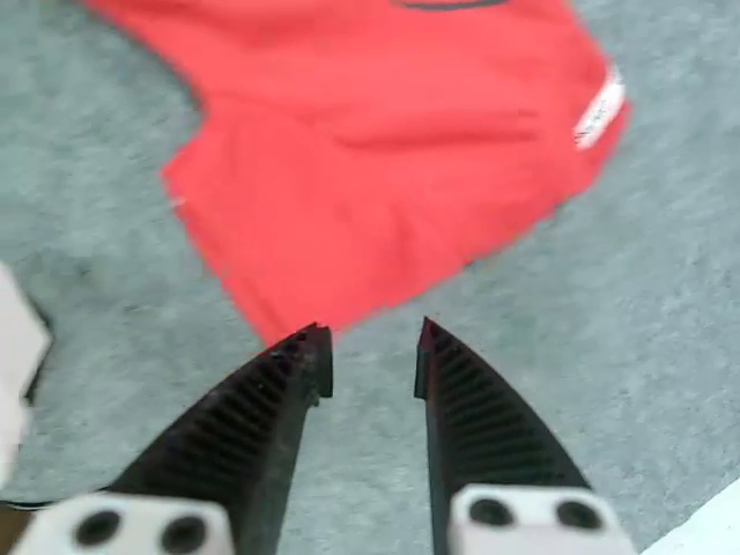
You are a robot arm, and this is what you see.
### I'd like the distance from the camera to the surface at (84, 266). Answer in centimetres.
Depth: 22.4 cm.

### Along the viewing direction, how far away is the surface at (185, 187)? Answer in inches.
Around 8.8 in.

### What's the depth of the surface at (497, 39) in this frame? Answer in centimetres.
The surface at (497, 39) sits about 23.9 cm away.

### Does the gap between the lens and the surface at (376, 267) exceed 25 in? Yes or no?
no

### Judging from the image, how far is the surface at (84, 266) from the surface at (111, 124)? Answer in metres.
Around 0.061 m.

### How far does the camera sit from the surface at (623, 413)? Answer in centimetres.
Close to 35.0 cm.

